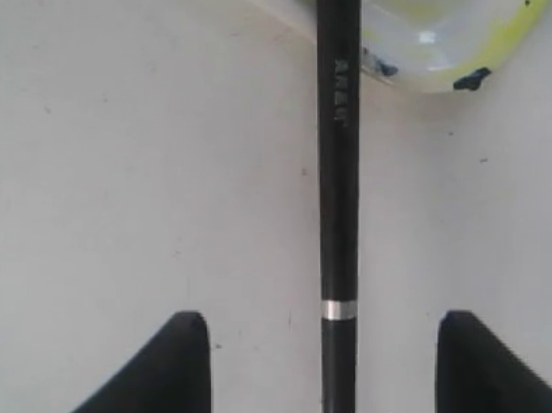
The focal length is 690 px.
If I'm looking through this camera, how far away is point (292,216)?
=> Point (292,216) sits about 19 cm away.
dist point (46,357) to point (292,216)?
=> Roughly 8 cm.
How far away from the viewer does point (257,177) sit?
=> It's 19 cm away.
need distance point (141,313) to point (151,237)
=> Just about 2 cm.
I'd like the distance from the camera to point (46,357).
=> Somewhere near 19 cm.
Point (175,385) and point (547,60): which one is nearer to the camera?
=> That's point (175,385).
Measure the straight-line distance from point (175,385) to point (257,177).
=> I get 10 cm.
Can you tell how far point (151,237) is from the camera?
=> Roughly 19 cm from the viewpoint.
